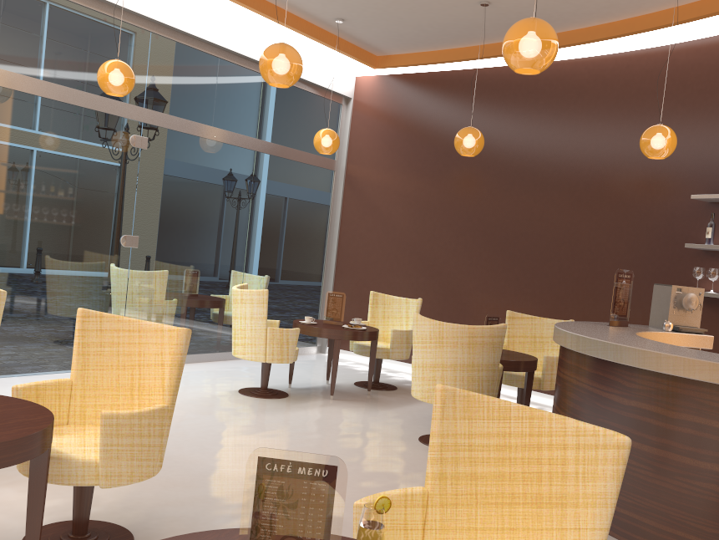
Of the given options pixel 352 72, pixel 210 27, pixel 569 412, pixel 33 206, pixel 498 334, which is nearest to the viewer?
pixel 569 412

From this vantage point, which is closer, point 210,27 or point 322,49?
point 210,27

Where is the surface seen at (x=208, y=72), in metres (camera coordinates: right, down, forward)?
(-1.64, -2.15, 8.12)

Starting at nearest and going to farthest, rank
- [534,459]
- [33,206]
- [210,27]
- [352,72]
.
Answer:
[534,459], [33,206], [210,27], [352,72]

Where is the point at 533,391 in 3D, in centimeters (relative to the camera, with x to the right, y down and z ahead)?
(198, 138, 839)

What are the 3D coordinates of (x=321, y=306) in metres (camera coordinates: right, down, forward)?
(-0.51, 0.50, 10.12)

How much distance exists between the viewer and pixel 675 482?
3.58m

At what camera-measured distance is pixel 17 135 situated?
645 cm

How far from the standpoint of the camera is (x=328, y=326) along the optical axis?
7296mm

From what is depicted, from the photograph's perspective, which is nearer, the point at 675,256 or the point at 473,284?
the point at 675,256

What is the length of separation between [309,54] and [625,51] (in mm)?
3740

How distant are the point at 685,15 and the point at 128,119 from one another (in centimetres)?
535

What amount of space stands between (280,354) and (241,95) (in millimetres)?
3362

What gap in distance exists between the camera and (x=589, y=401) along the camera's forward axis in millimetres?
4128

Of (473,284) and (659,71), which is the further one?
(473,284)

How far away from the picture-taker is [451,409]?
2471 millimetres

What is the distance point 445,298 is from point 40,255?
4.64m

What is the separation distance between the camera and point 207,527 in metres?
3.64

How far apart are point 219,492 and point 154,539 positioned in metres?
0.75

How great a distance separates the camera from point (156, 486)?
13.7 ft

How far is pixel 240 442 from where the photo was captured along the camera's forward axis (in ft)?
17.2

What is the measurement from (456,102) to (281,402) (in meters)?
4.49

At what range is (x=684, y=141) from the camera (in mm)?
7127
